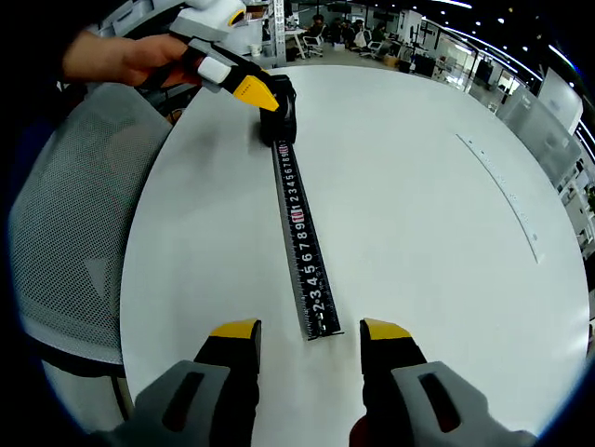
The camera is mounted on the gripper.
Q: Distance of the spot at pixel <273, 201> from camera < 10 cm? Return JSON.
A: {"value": false}
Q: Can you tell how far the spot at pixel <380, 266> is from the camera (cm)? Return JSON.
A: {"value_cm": 16.2}
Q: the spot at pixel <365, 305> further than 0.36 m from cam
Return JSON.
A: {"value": false}
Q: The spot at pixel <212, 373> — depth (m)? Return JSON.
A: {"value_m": 0.052}
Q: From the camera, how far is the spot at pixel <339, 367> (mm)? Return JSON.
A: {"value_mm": 122}
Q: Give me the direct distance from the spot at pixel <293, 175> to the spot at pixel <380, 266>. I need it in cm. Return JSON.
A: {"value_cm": 12.4}
